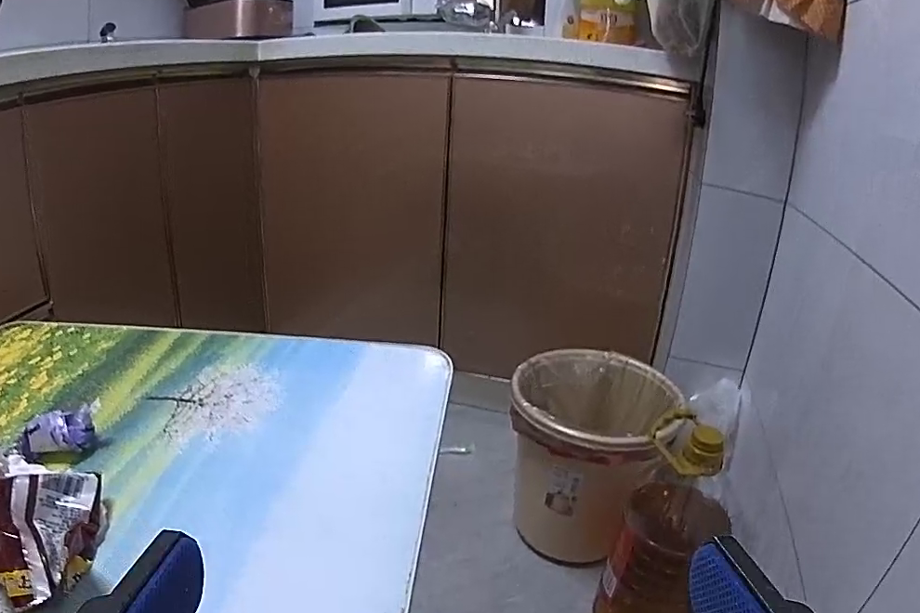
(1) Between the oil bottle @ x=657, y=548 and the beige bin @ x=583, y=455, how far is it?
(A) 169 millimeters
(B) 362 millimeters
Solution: (A) 169 millimeters
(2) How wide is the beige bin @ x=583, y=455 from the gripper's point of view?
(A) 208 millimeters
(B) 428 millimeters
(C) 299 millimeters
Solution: (A) 208 millimeters
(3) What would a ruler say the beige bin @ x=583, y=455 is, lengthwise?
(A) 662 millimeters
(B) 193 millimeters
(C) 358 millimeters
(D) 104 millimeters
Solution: (C) 358 millimeters
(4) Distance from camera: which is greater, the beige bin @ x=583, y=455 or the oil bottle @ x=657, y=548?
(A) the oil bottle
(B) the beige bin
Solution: (B) the beige bin
